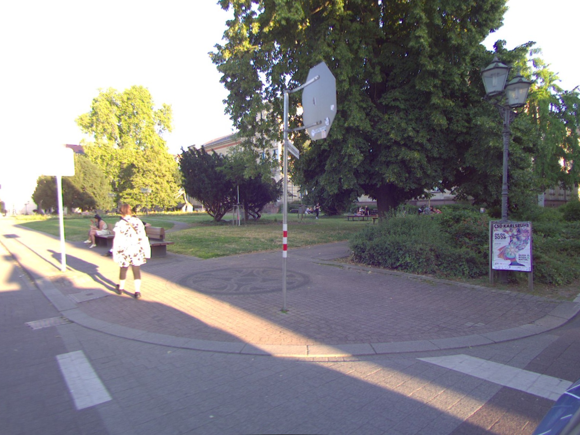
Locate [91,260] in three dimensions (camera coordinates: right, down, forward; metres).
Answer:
(-5.86, 1.22, 10.59)

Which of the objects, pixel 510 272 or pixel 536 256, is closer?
pixel 510 272

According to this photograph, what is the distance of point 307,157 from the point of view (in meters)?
18.2

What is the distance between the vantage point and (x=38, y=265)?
1010 centimetres

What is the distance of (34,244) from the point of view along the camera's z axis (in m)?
15.8

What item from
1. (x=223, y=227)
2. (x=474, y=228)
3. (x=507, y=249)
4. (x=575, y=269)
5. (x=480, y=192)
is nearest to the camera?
(x=507, y=249)

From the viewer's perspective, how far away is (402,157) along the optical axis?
13.9 m

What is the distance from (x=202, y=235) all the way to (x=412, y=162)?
8.78 metres

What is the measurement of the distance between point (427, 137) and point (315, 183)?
5748 millimetres

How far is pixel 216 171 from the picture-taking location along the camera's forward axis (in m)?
23.0

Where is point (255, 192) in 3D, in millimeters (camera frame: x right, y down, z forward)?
(-2347, -1677, 24622)

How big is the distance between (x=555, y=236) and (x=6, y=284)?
43.9ft

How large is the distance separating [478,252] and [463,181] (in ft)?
28.3

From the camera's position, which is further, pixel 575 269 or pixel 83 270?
pixel 83 270

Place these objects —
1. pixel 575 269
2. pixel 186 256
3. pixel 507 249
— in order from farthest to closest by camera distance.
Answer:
pixel 186 256 > pixel 575 269 > pixel 507 249

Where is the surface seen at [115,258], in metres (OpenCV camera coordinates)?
(-3.03, 0.69, 6.22)

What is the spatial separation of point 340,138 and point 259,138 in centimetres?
346

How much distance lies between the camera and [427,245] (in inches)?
320

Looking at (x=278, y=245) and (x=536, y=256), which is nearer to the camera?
(x=536, y=256)

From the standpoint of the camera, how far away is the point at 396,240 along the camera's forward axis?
28.2ft

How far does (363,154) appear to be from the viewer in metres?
17.0

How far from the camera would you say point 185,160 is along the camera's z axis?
77.5 ft

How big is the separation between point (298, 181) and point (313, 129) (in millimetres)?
11675
